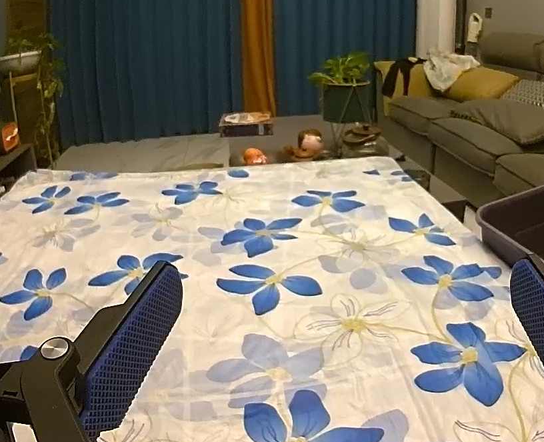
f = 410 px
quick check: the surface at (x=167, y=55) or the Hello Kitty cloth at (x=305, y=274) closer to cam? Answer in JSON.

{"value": null}

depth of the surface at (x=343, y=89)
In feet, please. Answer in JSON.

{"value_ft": 4.7}

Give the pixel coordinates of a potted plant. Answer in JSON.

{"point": [345, 87]}

